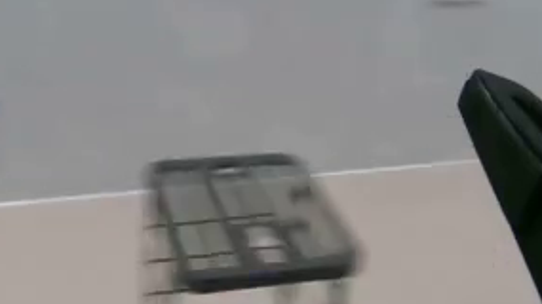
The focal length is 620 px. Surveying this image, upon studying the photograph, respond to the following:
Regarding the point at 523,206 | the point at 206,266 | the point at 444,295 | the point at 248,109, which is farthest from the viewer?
the point at 248,109

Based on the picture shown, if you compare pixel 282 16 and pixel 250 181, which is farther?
pixel 282 16

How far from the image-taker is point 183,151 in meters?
0.86

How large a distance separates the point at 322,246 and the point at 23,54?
533 millimetres

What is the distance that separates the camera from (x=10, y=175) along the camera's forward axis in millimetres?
793

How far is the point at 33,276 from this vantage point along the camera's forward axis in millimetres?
647

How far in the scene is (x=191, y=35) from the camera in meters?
0.81

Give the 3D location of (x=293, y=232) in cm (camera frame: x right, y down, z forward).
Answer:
(1.2, 4.8, 37.8)

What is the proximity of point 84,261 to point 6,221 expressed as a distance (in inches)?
5.86

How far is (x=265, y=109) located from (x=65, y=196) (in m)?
0.31

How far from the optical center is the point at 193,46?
2.678ft

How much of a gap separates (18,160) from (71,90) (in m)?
0.12

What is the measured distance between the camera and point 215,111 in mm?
863

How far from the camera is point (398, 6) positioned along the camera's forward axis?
90.4 cm

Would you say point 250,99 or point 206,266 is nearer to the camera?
point 206,266

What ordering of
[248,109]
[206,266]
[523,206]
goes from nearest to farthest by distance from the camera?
[523,206] → [206,266] → [248,109]

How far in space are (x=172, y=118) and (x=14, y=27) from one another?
240mm

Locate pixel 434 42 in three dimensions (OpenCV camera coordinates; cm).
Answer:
(23.5, -16.2, 94.8)

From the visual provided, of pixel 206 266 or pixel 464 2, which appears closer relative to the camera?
pixel 206 266

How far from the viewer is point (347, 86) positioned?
0.92 meters

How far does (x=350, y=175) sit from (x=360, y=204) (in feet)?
0.32

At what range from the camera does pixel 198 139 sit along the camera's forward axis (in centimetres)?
86.9

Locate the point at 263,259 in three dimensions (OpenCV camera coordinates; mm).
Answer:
(-6, 61, 356)
